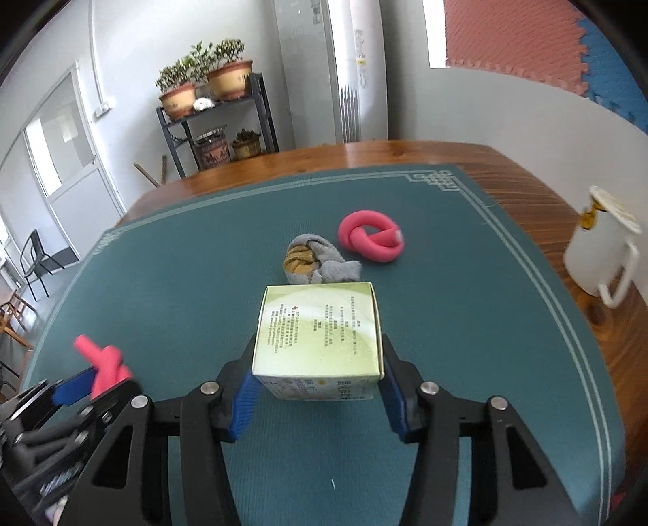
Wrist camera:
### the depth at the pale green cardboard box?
3.8 in from the camera.

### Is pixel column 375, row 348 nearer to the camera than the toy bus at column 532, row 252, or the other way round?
I don't see the toy bus anywhere in the frame.

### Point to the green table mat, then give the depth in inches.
column 162, row 263, 10.8 in

